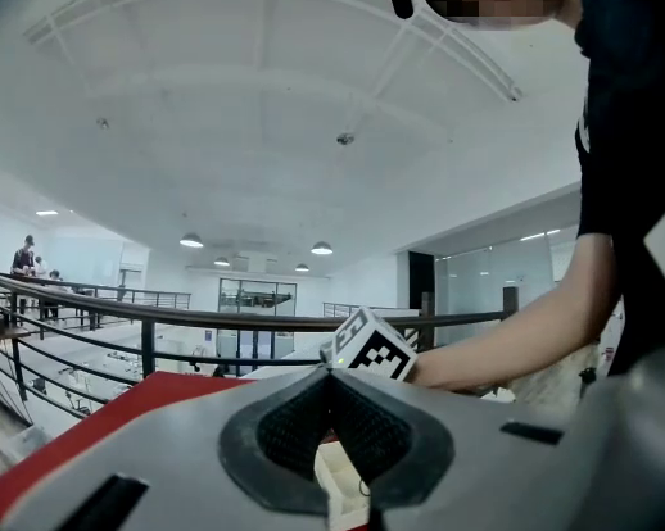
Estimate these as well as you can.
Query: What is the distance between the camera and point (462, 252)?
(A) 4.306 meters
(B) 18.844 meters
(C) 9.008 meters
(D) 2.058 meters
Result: A
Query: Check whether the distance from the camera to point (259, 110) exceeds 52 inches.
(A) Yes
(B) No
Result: A
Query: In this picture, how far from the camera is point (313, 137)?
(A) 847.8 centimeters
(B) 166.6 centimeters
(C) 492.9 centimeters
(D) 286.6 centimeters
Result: D
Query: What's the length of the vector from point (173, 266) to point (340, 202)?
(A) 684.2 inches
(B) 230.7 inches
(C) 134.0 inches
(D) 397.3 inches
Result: B
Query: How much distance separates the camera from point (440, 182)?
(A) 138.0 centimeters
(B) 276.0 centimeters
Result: B
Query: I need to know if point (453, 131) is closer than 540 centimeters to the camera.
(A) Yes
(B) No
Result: A
